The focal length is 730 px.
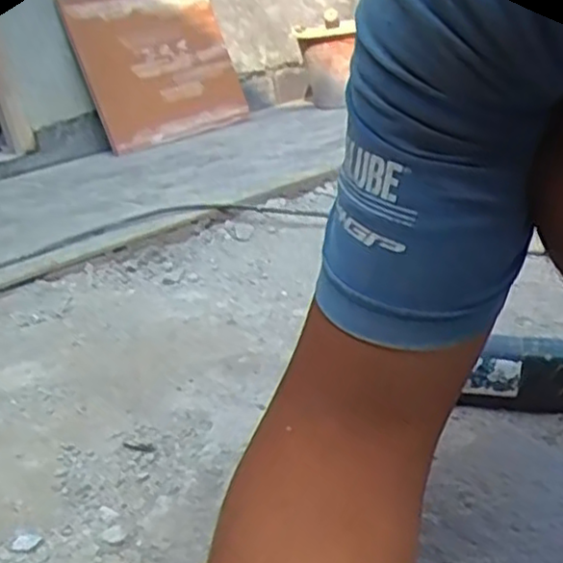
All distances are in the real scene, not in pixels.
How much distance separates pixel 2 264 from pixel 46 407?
0.384 meters

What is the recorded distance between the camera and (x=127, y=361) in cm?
80.1

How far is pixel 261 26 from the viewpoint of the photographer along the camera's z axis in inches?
86.05

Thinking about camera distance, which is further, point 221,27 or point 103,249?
point 221,27

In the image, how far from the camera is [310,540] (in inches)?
11.58

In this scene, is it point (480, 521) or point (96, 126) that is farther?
point (96, 126)

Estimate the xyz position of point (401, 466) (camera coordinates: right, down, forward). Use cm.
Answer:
(5.7, 8.7, 34.1)

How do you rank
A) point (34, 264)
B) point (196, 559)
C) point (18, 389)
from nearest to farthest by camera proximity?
point (196, 559)
point (18, 389)
point (34, 264)

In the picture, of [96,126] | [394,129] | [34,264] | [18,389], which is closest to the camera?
[394,129]

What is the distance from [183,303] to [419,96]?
0.661 meters

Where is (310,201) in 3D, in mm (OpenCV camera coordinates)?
(46, -127, 1174)

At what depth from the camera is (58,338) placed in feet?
2.842

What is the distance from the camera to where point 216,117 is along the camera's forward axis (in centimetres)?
195.7

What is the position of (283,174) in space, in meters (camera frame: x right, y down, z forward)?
(0.004, -0.183, 1.261)

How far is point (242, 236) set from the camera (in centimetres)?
110.1

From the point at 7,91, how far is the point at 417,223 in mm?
1587

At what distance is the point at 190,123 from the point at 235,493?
1672 mm

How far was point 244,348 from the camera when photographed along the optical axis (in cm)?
81.4

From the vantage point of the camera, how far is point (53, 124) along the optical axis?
72.21 inches

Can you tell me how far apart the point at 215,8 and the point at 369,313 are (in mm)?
1896

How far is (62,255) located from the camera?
3.402ft
